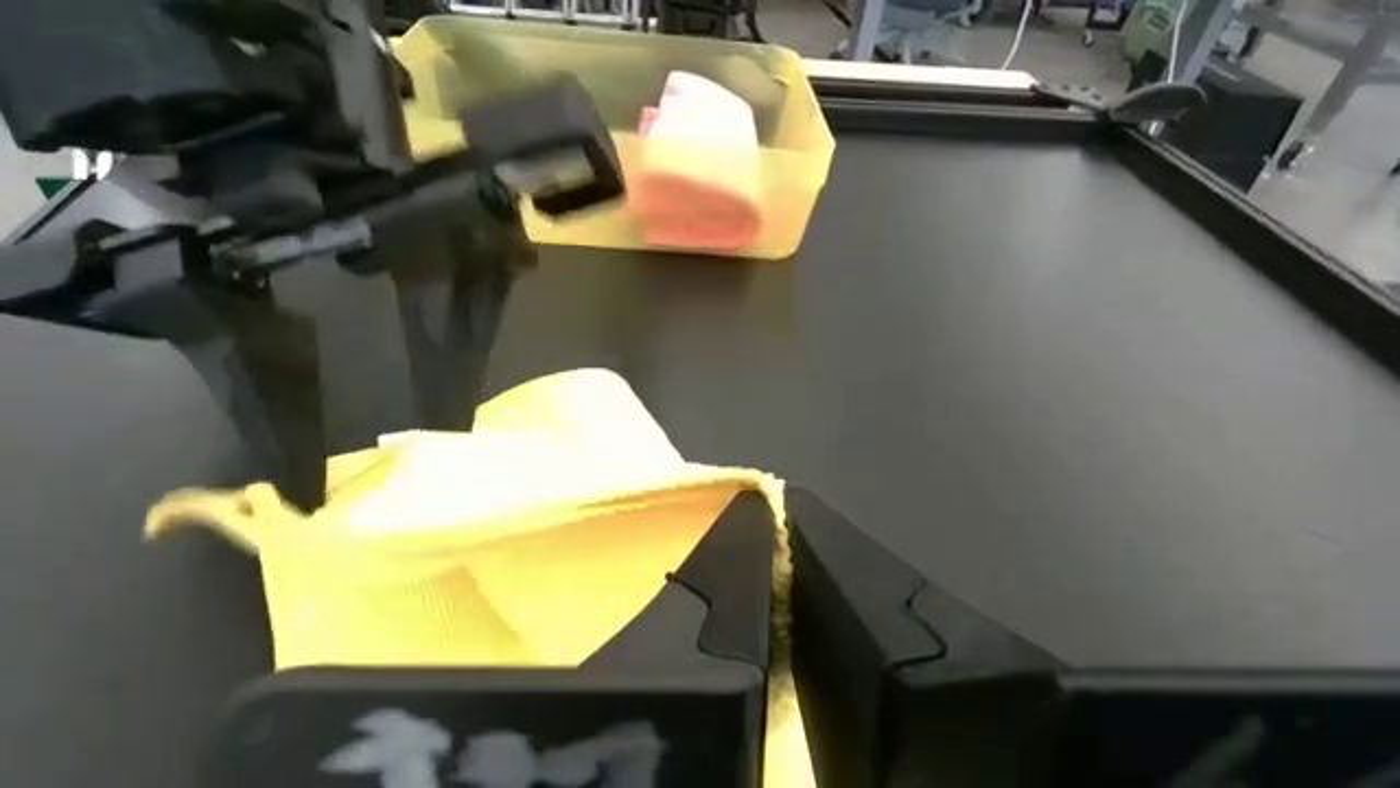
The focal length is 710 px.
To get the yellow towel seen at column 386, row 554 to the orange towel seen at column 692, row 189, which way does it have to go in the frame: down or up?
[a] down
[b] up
[b]
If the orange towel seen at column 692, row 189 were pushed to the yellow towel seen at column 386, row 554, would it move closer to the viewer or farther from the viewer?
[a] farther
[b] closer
[b]
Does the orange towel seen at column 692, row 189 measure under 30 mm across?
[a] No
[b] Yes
[a]
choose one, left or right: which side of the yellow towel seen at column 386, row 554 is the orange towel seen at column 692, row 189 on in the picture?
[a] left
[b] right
[b]
